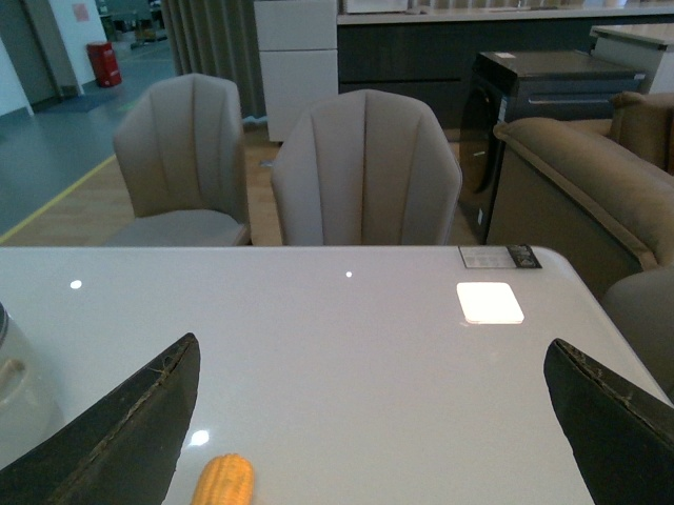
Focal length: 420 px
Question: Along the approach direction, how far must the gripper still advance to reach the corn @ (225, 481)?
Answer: 150 millimetres.

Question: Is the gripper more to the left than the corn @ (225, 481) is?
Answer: No.

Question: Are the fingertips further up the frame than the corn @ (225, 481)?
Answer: Yes.

